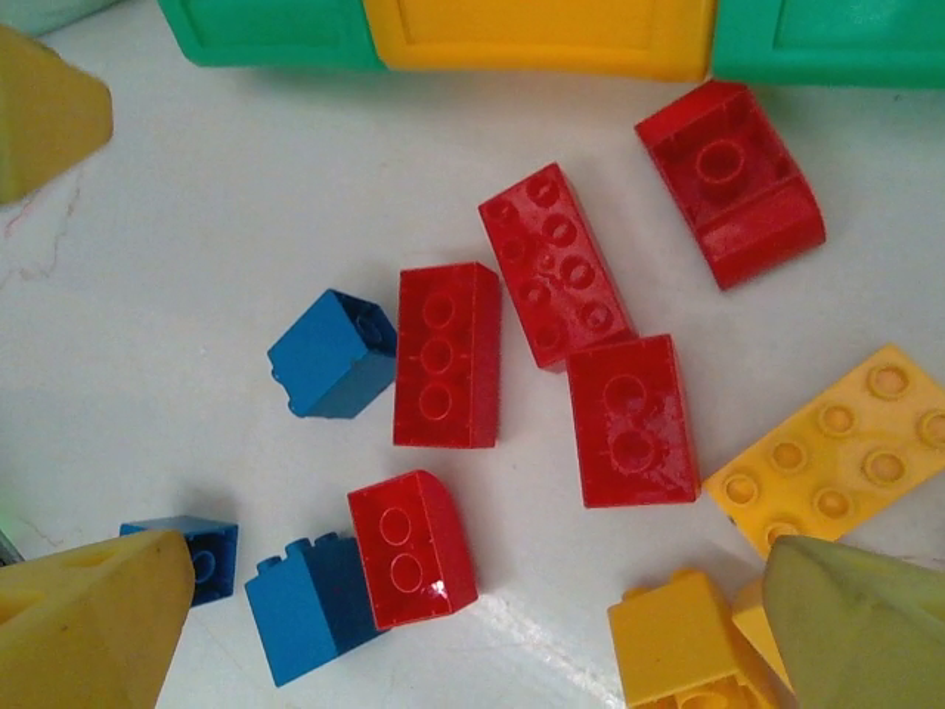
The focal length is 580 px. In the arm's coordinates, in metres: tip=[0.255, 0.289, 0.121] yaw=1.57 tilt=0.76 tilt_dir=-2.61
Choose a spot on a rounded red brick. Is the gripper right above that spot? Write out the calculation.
Rounded red brick: pixel (415, 548)
Going straight down, the gripper lands at: (603, 513)
Offset right in the picture ≈ -0.065 m
Offset up in the picture ≈ -0.015 m
Picture right, in the arm's axes = (cos(yaw), sin(yaw)) = (cos(1.57), sin(1.57)) = (0.001, 1.000)
Picture up, in the arm's axes = (-sin(yaw), cos(yaw)) = (-1.000, 0.001)
Move = offset right · picture right + offset up · picture up = -0.065 · (0.001, 1.000) + (-0.015) · (-1.000, 0.001) = (0.015, -0.065) m
Goal = tip + move = (0.255, 0.289) + (0.015, -0.065) = (0.270, 0.224) m
Distance to move = √(0.015² + (-0.065)²) = 0.067 m
Lined up (within 0.02 m)? 0.067 ≥ 0.02, so no
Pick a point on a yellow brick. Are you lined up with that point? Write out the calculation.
Yellow brick: pixel (679, 643)
Going straight down, the gripper lands at: (603, 513)
Offset right in the picture ≈ 0.020 m
Offset up in the picture ≈ -0.033 m
Picture right, in the arm's axes = (cos(yaw), sin(yaw)) = (cos(1.57), sin(1.57)) = (0.001, 1.000)
Picture up, in the arm's axes = (-sin(yaw), cos(yaw)) = (-1.000, 0.001)
Move = offset right · picture right + offset up · picture up = 0.020 · (0.001, 1.000) + (-0.033) · (-1.000, 0.001) = (0.033, 0.020) m
Goal = tip + move = (0.255, 0.289) + (0.033, 0.020) = (0.288, 0.309) m
Distance to move = √(0.033² + 0.020²) = 0.039 m
Lined up (within 0.02 m)? 0.039 ≥ 0.02, so no
